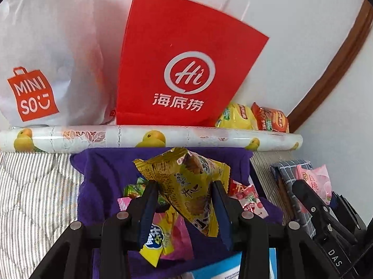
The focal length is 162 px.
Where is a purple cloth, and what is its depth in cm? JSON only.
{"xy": [103, 171], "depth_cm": 23.4}
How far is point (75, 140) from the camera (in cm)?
21.8
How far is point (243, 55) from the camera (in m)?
0.228
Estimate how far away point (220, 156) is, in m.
0.336
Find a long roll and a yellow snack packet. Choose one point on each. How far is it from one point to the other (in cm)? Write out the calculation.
Long roll: pixel (145, 138), depth ~ 26.4 cm
Yellow snack packet: pixel (187, 184), depth ~ 10.4 cm
Gap in the image plane ~ 7.5 cm
Depth gap = 26.4 - 10.4 = 16.0 cm
Total distance = sqrt(gap in the image plane**2 + depth gap**2) = sqrt(7.5**2 + 16.0**2) = 17.7 cm
